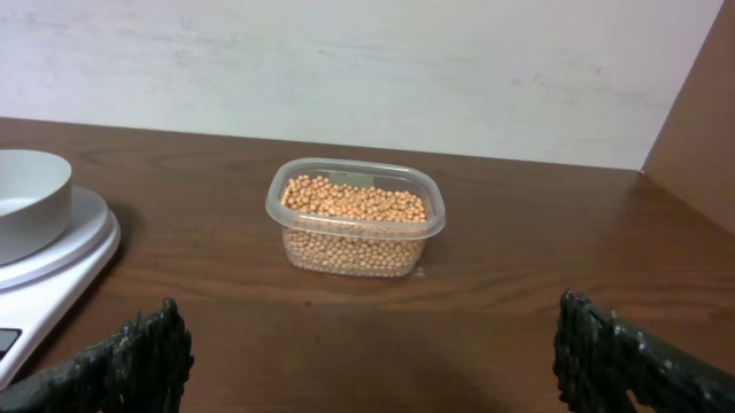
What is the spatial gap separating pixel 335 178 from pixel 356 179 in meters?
0.02

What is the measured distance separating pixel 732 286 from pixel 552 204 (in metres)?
0.20

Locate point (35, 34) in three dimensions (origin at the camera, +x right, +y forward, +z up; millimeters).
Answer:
(-447, 503, 231)

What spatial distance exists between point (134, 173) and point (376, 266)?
0.34m

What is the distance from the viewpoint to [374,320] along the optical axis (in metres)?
0.31

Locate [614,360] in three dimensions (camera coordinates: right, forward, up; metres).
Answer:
(0.051, 0.075, -0.032)

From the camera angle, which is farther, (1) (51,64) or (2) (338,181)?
(1) (51,64)

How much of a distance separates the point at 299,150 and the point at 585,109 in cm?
47.0

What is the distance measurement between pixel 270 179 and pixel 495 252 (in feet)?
0.96

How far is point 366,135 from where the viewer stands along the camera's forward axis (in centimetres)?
60.9

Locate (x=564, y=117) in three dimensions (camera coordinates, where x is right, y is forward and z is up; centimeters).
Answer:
(33.1, 61.2, 14.4)

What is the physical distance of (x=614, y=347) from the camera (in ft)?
0.25

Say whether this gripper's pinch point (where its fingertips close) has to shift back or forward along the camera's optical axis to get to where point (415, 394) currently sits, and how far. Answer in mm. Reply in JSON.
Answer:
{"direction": "forward", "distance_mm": 163}

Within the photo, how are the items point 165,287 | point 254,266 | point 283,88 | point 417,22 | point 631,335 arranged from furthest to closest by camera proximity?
point 283,88, point 417,22, point 254,266, point 165,287, point 631,335

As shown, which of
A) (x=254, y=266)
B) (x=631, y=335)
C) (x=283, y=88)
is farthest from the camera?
(x=283, y=88)

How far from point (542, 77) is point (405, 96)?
0.21 meters

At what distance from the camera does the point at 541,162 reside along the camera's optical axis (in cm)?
64.4

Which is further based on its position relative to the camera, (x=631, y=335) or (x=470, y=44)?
(x=470, y=44)

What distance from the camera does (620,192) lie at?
57.7cm

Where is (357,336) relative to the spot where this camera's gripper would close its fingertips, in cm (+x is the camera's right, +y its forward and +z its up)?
(-0.5, 19.9, -6.9)

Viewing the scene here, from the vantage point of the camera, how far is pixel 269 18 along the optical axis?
20.02 inches

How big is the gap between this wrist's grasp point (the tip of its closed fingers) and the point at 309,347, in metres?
0.20

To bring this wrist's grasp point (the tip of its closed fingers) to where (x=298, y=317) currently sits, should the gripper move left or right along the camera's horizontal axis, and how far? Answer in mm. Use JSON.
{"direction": "left", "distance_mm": 54}

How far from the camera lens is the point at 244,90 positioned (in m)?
0.56

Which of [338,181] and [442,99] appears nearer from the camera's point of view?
[338,181]

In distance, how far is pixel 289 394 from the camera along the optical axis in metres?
0.25

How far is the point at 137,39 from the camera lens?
0.51 meters
